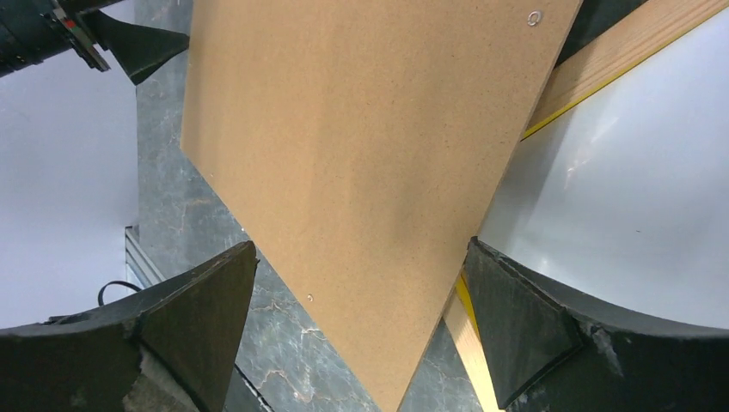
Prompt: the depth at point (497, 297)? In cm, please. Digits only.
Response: 11.2

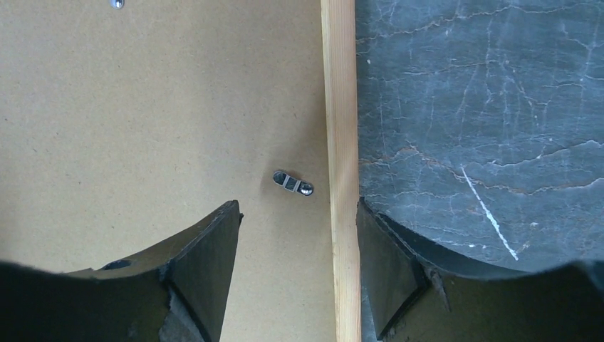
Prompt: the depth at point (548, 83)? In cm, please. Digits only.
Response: 15.2

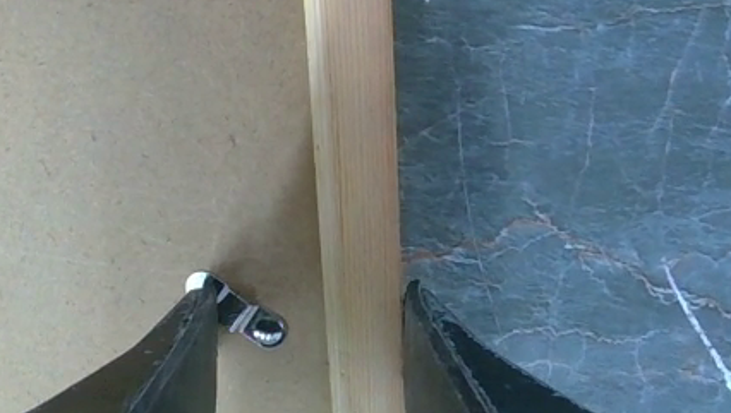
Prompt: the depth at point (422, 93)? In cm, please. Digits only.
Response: 15.1

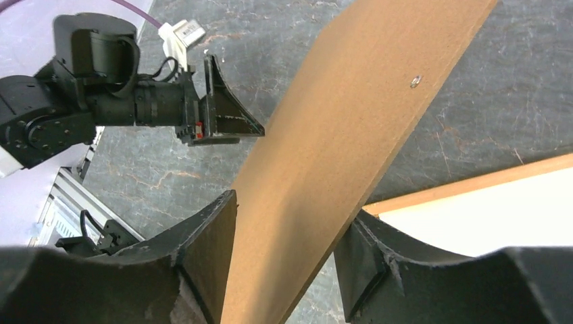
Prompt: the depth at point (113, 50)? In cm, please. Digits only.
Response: 28.7

